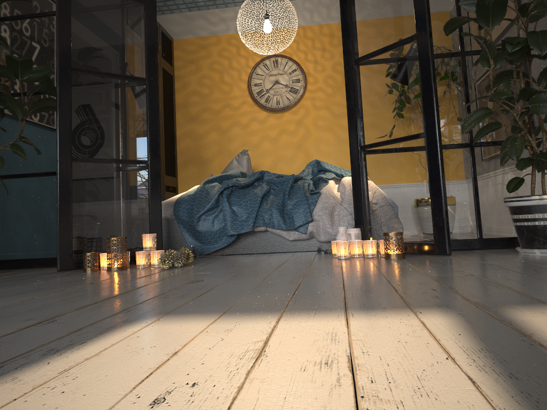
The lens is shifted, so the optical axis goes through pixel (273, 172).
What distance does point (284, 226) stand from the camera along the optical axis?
335 cm

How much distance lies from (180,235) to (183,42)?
329 cm

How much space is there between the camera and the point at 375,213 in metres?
2.84

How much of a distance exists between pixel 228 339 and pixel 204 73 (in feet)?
17.5

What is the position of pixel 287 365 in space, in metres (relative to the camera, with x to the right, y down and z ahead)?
(0.02, 0.31, 0.75)

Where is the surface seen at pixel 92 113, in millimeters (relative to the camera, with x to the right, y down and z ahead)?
(-1118, -362, 2913)

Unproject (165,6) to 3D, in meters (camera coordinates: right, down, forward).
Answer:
(-1.34, -2.08, 5.89)

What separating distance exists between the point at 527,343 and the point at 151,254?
7.24ft

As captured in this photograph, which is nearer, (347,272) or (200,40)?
(347,272)

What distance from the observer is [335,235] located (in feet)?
10.7

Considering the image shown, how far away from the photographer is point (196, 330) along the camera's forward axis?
3.41ft

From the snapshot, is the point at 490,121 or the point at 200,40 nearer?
the point at 490,121

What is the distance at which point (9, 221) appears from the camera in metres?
3.26

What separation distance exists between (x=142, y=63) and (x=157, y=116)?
36 centimetres

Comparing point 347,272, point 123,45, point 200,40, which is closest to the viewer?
point 347,272

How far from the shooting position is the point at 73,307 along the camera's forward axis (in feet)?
4.66

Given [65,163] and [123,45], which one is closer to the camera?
[65,163]

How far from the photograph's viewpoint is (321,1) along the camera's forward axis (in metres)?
5.87

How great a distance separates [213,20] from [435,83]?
4134 mm

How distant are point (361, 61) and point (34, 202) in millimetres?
2386

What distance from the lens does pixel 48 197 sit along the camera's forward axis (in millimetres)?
3235

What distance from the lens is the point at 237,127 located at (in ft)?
19.2

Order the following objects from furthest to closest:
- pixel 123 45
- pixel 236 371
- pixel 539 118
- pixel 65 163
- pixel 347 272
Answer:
pixel 123 45
pixel 65 163
pixel 539 118
pixel 347 272
pixel 236 371
